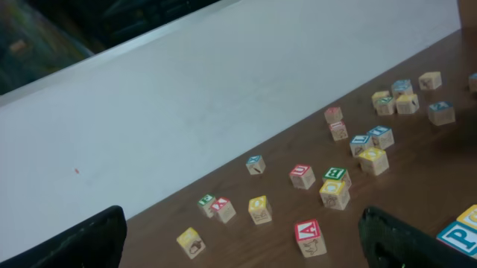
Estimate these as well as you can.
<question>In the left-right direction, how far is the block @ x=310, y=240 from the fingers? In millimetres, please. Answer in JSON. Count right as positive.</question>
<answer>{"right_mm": 85}</answer>
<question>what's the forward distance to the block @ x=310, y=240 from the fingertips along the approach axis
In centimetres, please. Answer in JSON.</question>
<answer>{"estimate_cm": 13.5}</answer>
